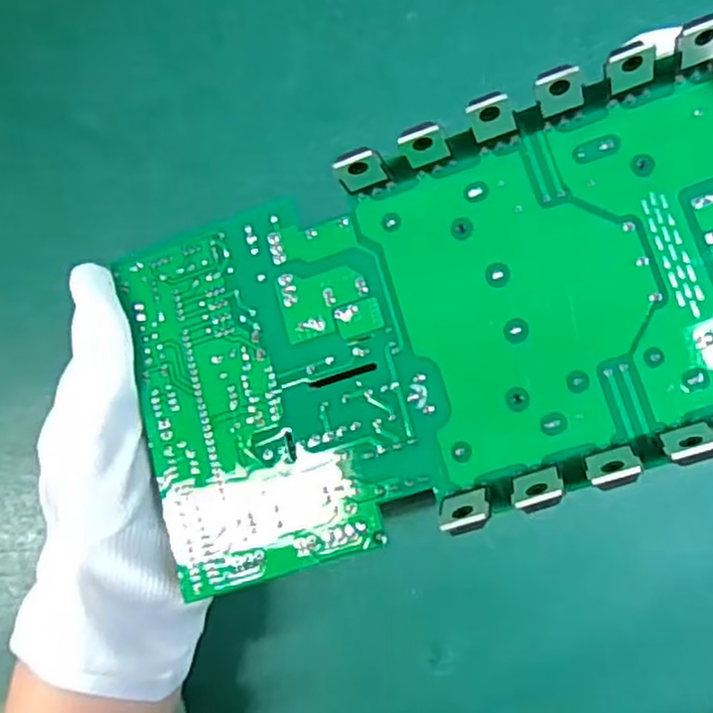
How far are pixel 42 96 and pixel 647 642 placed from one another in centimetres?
38.2

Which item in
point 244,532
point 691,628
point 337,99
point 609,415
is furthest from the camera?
point 337,99

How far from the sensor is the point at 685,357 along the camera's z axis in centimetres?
21.9

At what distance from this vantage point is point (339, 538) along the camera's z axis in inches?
9.80

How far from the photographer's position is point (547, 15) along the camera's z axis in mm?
329

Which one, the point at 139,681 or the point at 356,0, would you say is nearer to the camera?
the point at 139,681

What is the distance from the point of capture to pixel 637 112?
0.225 metres

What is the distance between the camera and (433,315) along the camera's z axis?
242 millimetres

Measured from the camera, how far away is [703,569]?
30.5 centimetres

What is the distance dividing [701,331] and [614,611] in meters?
0.148

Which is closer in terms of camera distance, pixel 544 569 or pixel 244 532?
pixel 244 532

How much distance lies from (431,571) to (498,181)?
17.7 centimetres

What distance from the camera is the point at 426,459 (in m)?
0.242

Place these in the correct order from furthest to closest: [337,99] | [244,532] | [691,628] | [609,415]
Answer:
[337,99]
[691,628]
[244,532]
[609,415]

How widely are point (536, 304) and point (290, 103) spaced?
0.179 metres

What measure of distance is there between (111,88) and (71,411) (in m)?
0.181

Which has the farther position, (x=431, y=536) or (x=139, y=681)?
(x=431, y=536)

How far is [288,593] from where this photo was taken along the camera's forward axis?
13.12 inches

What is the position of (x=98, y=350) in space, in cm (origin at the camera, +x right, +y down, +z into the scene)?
(-8.9, -0.4, 26.5)

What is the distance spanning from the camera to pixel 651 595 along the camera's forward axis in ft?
1.011

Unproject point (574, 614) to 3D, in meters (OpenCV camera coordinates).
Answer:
(0.096, 0.109, 0.313)

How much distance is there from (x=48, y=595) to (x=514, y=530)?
7.24 inches

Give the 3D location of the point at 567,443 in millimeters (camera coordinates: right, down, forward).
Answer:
(69, 27, 229)
